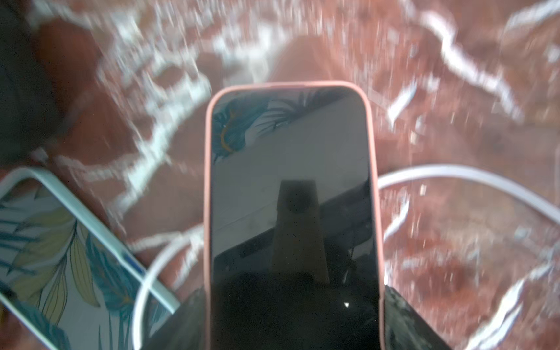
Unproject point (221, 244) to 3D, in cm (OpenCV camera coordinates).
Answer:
(-2.4, 2.7, 9.3)

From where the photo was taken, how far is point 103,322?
164 mm

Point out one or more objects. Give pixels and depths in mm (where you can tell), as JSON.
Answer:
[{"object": "pink-cased phone", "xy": [292, 197]}, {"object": "white-cased phone", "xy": [46, 248], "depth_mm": 165}, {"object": "bench", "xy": [473, 88], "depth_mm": 168}]

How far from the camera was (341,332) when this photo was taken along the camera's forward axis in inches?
3.24

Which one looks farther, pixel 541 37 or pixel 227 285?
pixel 541 37

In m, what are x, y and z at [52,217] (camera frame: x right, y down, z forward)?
(-0.158, 0.027, 0.164)

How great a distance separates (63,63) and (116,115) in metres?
0.05

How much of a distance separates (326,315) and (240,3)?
0.664 ft

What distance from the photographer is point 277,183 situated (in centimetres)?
9.5

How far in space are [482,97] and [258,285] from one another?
0.21 metres

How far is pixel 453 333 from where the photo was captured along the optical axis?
16.6cm

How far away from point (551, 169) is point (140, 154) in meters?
0.33

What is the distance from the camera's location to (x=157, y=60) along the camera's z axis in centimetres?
17.3

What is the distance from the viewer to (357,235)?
0.291 ft

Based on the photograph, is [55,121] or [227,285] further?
[55,121]

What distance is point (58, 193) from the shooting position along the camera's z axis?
0.16 metres

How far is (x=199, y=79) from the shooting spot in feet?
0.57

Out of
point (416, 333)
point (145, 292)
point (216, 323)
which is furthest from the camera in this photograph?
point (145, 292)
